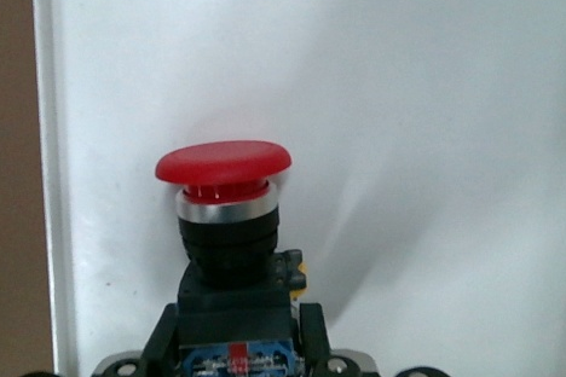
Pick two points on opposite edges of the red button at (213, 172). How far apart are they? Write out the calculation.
Physical span ≈ 3.8 cm
Edges: (160, 177), (288, 166)
Apparent span = √((288 - 160)² + (177 - 166)²) = 128 px
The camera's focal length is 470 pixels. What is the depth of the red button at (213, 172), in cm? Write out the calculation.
Distance = focal length × physical span / apparent span = 470 × 3.8 / 128 = 14.0 cm
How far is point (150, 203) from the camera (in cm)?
19.3
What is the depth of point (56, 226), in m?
0.19
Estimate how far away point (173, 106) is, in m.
0.19
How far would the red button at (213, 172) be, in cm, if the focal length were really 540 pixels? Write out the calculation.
Distance = focal length × physical span / apparent span = 540 × 3.8 / 128 = 16.0 cm
